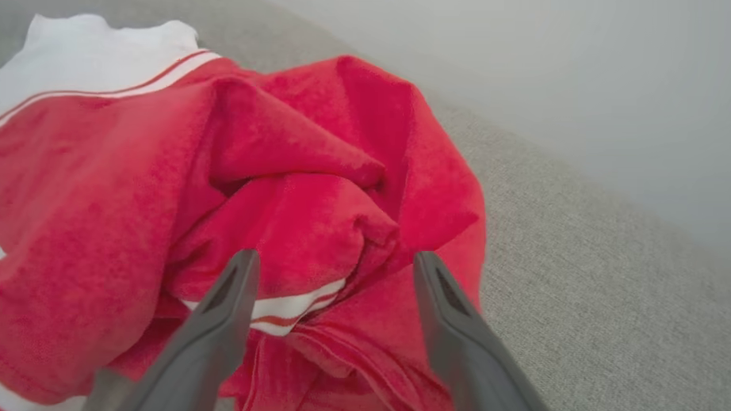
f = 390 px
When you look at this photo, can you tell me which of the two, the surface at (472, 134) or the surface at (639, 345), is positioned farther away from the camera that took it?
The surface at (472, 134)
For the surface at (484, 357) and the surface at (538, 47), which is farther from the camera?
The surface at (538, 47)
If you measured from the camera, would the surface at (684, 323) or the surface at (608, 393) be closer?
The surface at (608, 393)
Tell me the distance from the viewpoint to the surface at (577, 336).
Around 199 mm
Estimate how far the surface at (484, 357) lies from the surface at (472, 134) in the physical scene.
Around 221 mm
